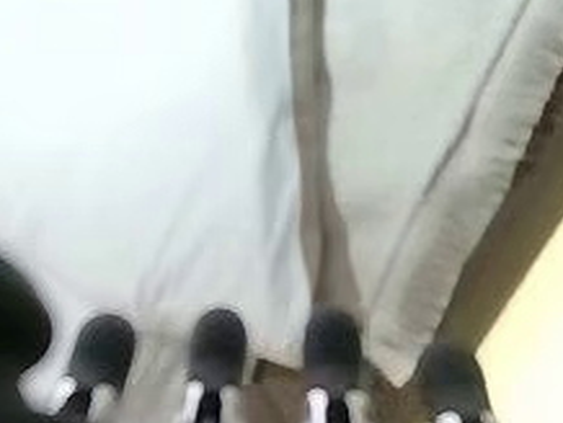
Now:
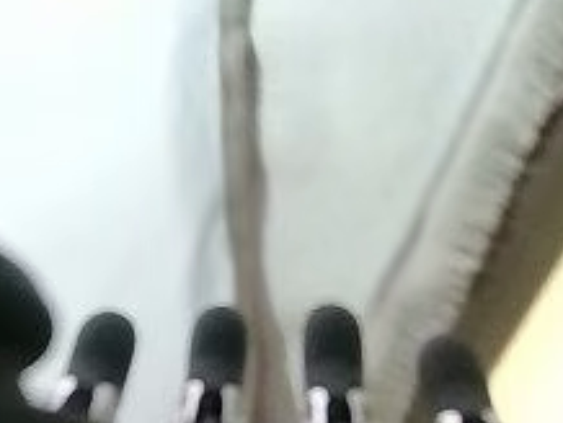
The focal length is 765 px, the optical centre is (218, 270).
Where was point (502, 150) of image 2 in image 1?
[547, 50]
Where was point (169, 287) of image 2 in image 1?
[241, 185]
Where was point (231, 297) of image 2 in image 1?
[299, 189]
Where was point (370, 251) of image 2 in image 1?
[425, 146]
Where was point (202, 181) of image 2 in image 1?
[274, 87]
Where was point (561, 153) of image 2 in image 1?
out of view
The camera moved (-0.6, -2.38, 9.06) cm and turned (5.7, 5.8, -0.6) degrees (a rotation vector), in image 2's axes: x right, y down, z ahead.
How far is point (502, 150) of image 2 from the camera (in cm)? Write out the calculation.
In image 1: (547, 50)
Lens distortion: small
Corrected for the turn = (547, 50) rotated by (-5.7, -5.8, 0.6) degrees = (454, 140)
Shift in x = 454 - 502 = -48 px
Pixels from centre = 454 - 218 = 236 px
Depth = (focal length * move right - pixels from centre * move ahead) / shift = (765 * (-0.6) - 236 * 9.06) / (-48) = (-459 - 2138.16) / (-48) = -2597.16 / (-48) = 54.1 cm
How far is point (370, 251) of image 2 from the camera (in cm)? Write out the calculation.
In image 1: (425, 146)
Lens distortion: small
Corrected for the turn = (425, 146) rotated by (-5.7, -5.8, 0.6) degrees = (343, 227)
Shift in x = 343 - 370 = -27 px
Pixels from centre = 343 - 218 = 125 px
Depth = (focal length * move right - pixels from centre * move ahead) / shift = (765 * (-0.6) - 125 * 9.06) / (-27) = (-459 - 1132.5) / (-27) = -1591.5 / (-27) = 58.9 cm
